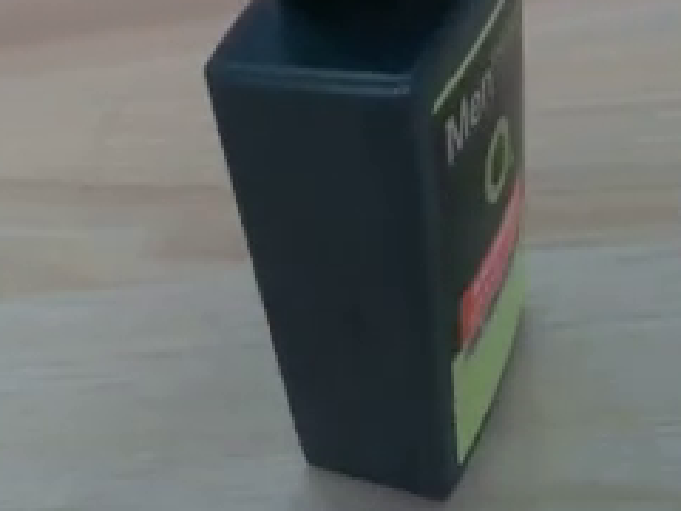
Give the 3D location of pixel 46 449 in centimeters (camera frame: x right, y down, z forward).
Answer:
(-7.2, 4.8, 22.3)

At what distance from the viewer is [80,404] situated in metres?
0.231

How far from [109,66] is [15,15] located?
0.077m

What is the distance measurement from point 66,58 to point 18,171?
73 millimetres

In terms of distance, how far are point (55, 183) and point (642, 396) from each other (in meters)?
0.192

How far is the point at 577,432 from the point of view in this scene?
0.688ft

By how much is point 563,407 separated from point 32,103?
0.742 ft

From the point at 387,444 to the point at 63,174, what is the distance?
0.166 meters

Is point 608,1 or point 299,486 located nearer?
point 299,486

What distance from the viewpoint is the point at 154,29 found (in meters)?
0.366

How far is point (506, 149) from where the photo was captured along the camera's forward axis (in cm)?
17.4

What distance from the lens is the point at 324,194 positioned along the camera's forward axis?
0.146m

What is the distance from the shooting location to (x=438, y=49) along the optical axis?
136mm

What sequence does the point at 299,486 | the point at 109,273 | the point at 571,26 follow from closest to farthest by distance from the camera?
the point at 299,486 → the point at 109,273 → the point at 571,26

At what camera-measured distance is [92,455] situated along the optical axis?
0.721ft

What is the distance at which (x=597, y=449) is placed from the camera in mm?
206

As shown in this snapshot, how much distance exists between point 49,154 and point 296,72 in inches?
7.98

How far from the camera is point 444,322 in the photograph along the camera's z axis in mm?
163

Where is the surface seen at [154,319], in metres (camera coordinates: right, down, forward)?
(-0.051, 0.018, 0.250)

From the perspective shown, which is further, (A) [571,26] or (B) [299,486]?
(A) [571,26]

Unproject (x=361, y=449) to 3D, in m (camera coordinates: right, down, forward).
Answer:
(0.004, 0.040, 0.193)

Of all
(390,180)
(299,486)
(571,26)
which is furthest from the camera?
(571,26)

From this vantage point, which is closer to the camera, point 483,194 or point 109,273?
point 483,194
